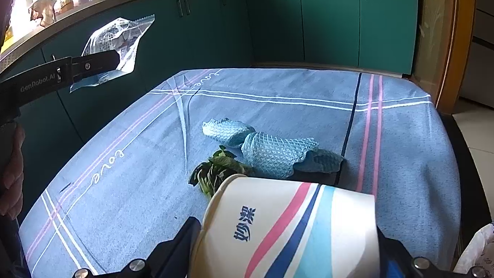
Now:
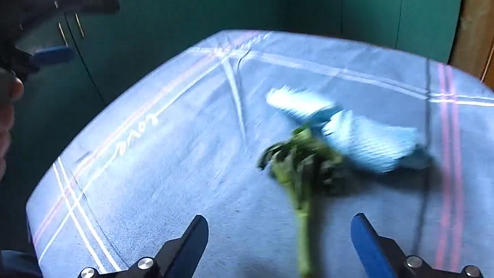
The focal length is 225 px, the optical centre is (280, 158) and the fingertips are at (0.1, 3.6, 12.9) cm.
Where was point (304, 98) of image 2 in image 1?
[225, 126]
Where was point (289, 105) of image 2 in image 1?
[215, 133]
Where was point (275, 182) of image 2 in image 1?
[203, 194]
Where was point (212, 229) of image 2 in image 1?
[158, 232]
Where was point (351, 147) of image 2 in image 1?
[256, 160]
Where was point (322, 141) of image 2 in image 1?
[232, 158]
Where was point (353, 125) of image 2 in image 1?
[257, 143]
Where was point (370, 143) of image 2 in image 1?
[270, 155]
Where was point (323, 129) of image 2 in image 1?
[241, 149]
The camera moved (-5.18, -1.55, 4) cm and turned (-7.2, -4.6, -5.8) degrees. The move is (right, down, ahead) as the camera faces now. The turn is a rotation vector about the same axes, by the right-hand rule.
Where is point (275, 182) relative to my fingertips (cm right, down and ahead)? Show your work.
Match in image 1: (203, 194)
Lens distortion: too large to triangulate
Estimated depth ≈ 16.4 cm
Right of the camera = (x − centre x) × depth ÷ focal length = (275 − 280) × 16.4 ÷ 225 = -0.4 cm
Down from the camera = (y − centre y) × depth ÷ focal length = (182 − 158) × 16.4 ÷ 225 = 1.7 cm
From the fingertips = (right, down, depth) − fingertips = (-0.4, 1.7, 16.4) − (0.1, 3.6, 12.9) = (-0.5, -1.9, 3.5) cm
Between the fingers? no
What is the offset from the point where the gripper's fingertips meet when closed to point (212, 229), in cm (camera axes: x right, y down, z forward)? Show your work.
Match in image 1: (158, 232)
Lens distortion: too large to triangulate
Estimated depth ≈ 14.2 cm
Right of the camera ≈ -4.6 cm
Down from the camera ≈ 4.8 cm
From the fingertips = (right, down, depth) − fingertips = (-4.6, 4.8, 14.2) − (0.1, 3.6, 12.9) = (-4.7, 1.2, 1.3) cm
Between the fingers? maybe
